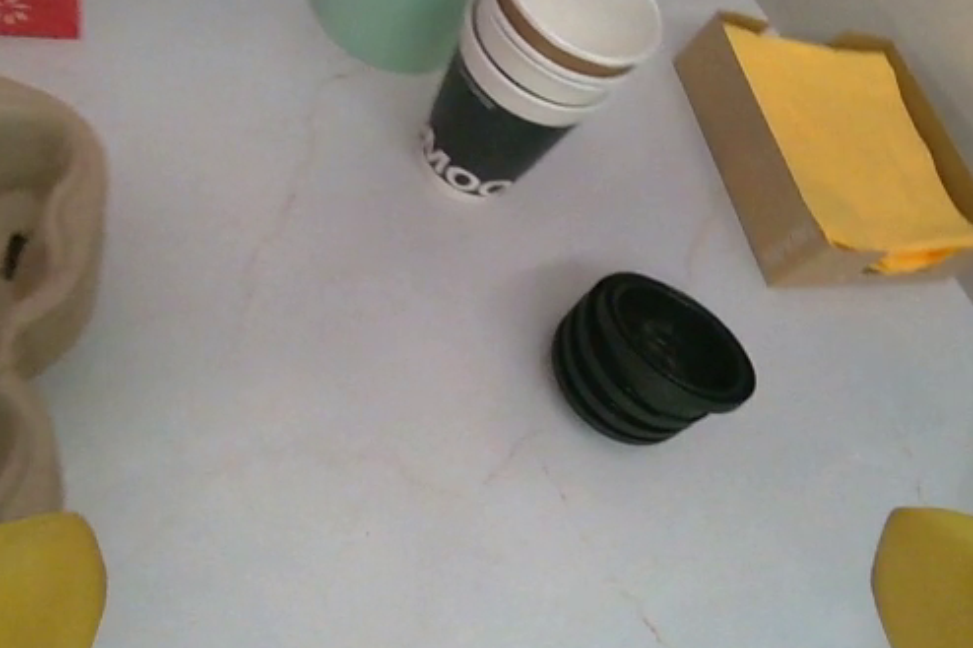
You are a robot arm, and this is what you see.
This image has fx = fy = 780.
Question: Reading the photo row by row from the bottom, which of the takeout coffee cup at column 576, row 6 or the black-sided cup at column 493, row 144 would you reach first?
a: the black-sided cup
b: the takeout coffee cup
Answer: a

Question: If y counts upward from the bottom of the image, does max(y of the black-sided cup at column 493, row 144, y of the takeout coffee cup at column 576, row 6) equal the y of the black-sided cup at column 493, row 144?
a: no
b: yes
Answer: a

